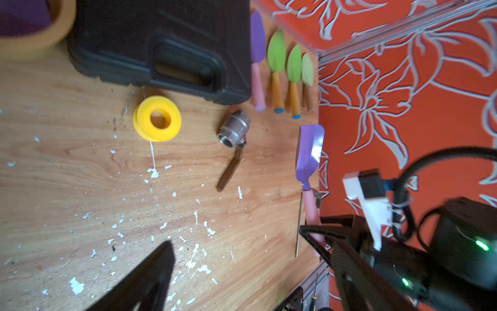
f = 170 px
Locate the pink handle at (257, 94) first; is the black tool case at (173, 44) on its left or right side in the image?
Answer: left
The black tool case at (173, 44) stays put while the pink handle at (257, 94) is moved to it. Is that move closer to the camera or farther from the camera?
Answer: closer
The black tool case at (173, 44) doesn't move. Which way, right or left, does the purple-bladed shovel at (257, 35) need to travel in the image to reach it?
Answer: left
